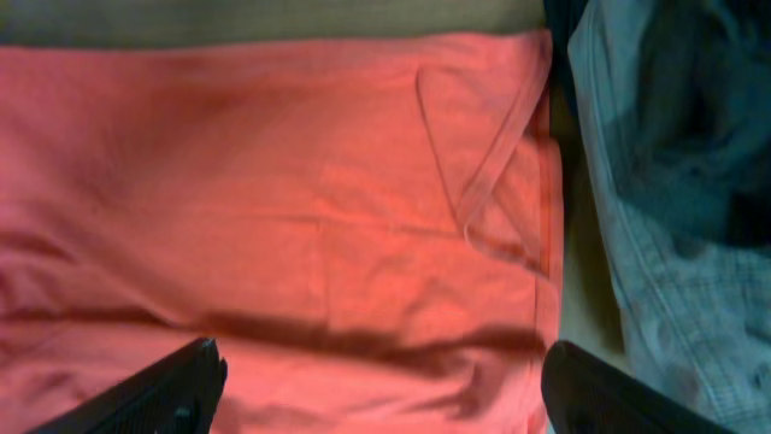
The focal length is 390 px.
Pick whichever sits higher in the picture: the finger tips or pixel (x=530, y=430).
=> the finger tips
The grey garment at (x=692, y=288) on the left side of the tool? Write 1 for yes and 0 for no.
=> 0
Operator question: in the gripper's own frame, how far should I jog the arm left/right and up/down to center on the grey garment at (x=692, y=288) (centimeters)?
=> right 14.5 centimetres, down 3.5 centimetres
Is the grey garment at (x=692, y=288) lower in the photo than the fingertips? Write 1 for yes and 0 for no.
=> 0
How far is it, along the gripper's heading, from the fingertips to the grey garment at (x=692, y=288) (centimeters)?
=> about 8.0 centimetres
